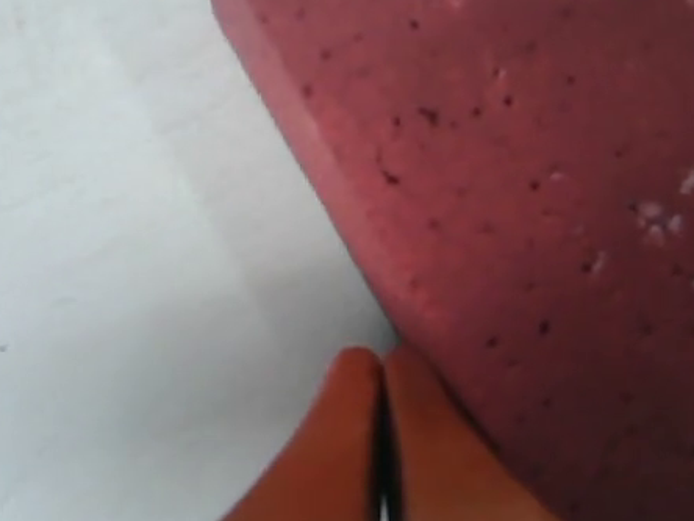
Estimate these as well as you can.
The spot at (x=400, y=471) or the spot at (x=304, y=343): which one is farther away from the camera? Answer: the spot at (x=304, y=343)
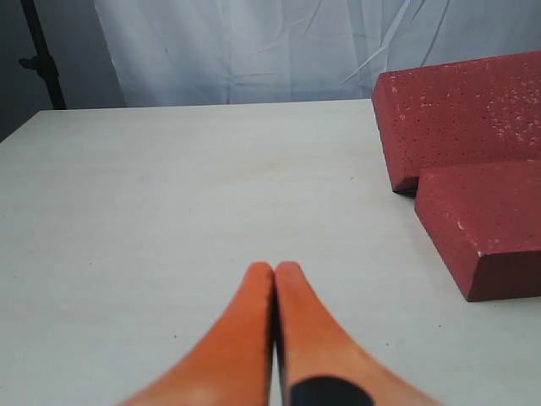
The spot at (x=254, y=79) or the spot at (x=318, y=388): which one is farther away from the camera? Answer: the spot at (x=254, y=79)
